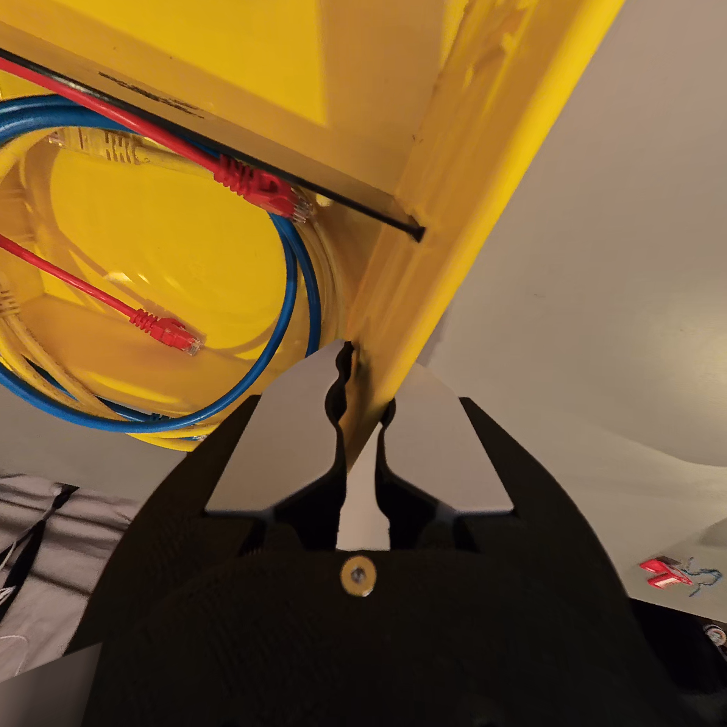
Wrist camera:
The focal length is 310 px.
- Checking: how far is the thin black divider at (348, 201) from my camera right now, in millimetres?
- Roughly 93 mm
- From where the camera stands, is the spot at pixel (247, 534) or the spot at pixel (84, 581) closer?
- The spot at pixel (247, 534)
- what is distance between the thin black divider at (348, 201) and the yellow bin at (464, 205)
In millimetres, please.
- Roughly 36 mm
- Give me the range from the camera to the spot at pixel (168, 422). In millimetres, please.
- Roughly 177 mm
- More than 100 mm between the camera and the yellow bin at (464, 205)?
- No
- Compute the norm of the vector from the spot at pixel (392, 476) to the spot at pixel (84, 581). In millimetres, please.
- Roughly 479 mm
- Is the spot at pixel (36, 369) nearer the camera than the spot at pixel (44, 623), or is it the reverse?
- The spot at pixel (36, 369)
